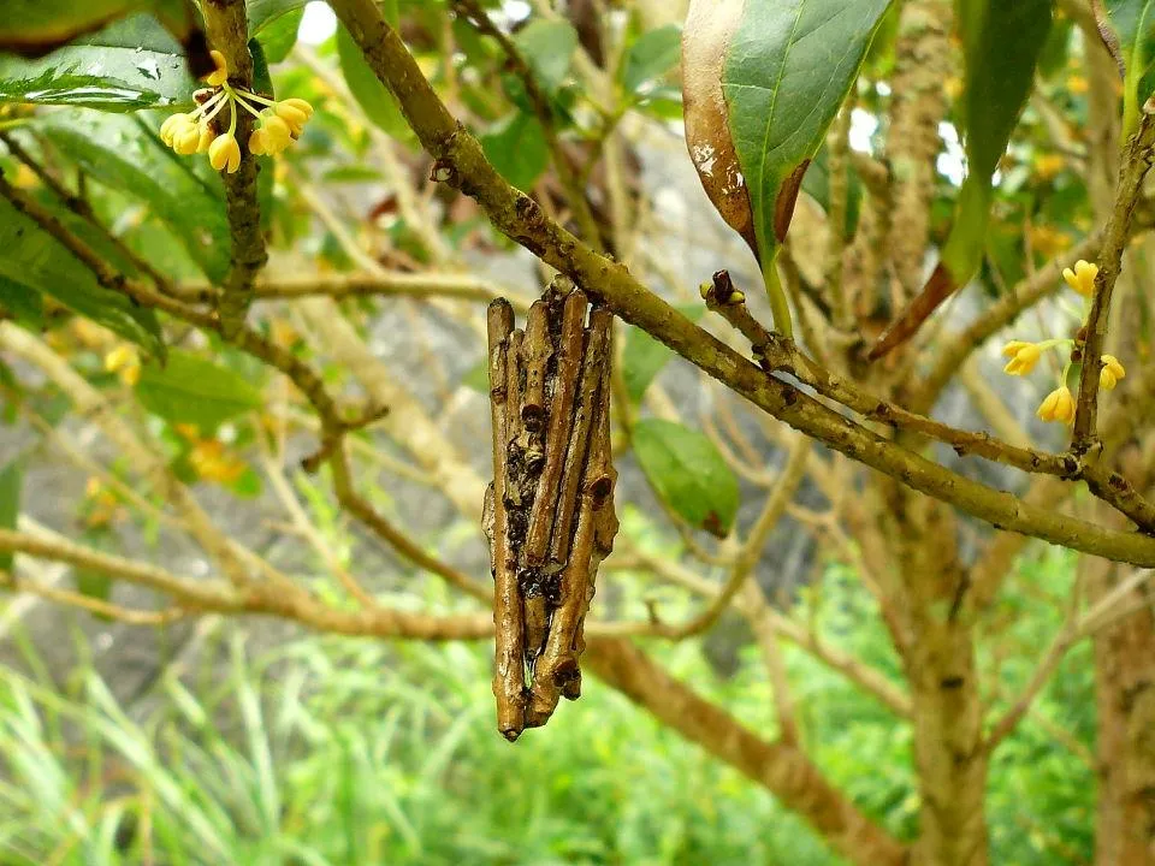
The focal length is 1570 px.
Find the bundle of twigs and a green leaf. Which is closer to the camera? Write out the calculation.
Bundle of twigs: at (546, 494), depth: about 15.5 cm
Green leaf: at (149, 178), depth: about 19.3 cm
Compare the depths: 15.5 < 19.3
Answer: bundle of twigs
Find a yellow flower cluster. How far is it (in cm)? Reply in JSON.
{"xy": [1035, 351], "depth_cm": 16.1}
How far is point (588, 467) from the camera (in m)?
0.156
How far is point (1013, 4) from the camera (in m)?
0.163
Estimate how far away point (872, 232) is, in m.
0.264
